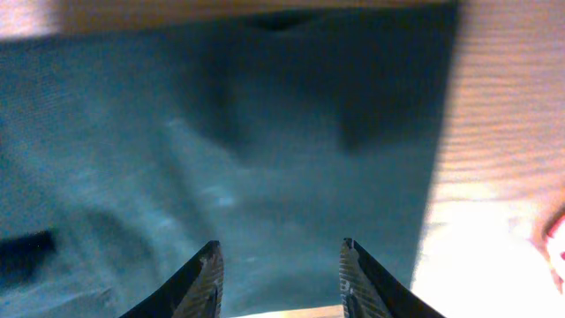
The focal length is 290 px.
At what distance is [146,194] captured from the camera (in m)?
0.15

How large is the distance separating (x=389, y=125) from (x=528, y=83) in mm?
77

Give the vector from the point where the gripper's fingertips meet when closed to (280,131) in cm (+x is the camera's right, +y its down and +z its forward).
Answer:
(0.0, -4.8, 4.9)

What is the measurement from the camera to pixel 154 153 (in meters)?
0.14

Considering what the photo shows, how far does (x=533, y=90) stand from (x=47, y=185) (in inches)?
10.11

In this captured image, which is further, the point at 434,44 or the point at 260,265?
the point at 260,265

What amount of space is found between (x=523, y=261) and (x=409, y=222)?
12.0cm

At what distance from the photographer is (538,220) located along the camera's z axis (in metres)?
0.20

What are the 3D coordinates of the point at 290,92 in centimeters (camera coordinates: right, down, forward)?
(0.5, -3.1, 13.5)

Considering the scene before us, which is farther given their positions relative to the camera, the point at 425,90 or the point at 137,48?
the point at 425,90

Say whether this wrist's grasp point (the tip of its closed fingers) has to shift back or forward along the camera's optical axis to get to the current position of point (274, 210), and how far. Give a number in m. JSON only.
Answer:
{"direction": "forward", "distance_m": 0.071}

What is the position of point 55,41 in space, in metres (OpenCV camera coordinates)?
(-0.089, -0.046, 0.113)

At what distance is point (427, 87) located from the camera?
14.3cm

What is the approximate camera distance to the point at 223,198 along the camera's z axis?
0.16 m

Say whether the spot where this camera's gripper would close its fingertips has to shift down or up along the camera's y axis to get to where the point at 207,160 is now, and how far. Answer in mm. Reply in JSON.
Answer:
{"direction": "up", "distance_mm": 34}

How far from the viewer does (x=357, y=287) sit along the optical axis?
75 millimetres

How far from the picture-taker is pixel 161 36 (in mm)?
116

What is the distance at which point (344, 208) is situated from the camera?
0.17 metres

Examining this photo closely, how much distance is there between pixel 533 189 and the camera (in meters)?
0.19

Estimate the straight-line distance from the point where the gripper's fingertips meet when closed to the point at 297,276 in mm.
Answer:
109

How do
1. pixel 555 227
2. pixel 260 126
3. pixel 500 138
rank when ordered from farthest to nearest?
1. pixel 555 227
2. pixel 500 138
3. pixel 260 126

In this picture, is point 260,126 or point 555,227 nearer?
point 260,126

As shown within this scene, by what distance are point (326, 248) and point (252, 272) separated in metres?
0.05

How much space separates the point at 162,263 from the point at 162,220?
0.03m

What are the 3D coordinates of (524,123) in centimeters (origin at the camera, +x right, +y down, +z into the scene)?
(14.0, -2.0, 16.2)

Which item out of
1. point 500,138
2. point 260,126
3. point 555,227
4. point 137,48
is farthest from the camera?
point 555,227

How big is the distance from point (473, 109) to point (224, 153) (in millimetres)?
135
